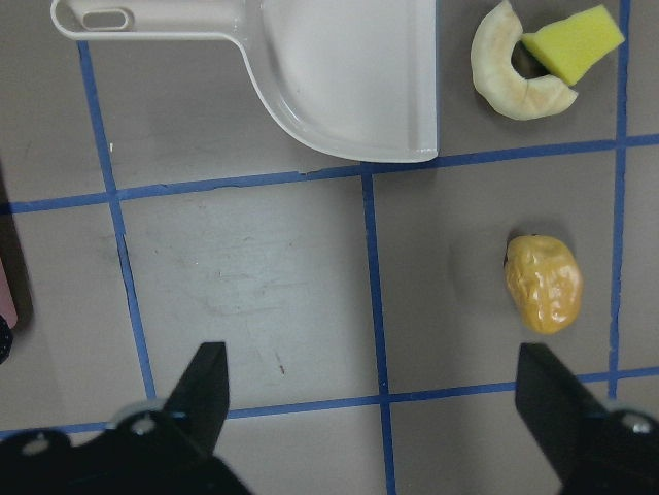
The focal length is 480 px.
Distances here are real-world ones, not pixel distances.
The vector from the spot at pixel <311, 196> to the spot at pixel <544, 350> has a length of 341 millimetres.
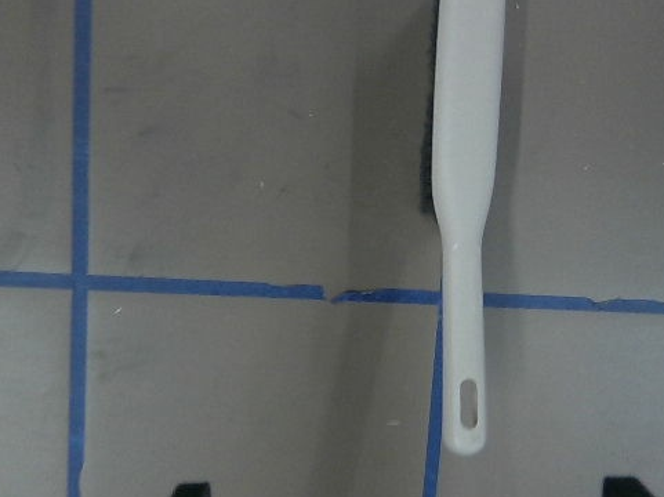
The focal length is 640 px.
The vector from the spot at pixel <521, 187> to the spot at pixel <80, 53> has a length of 294 millimetres.
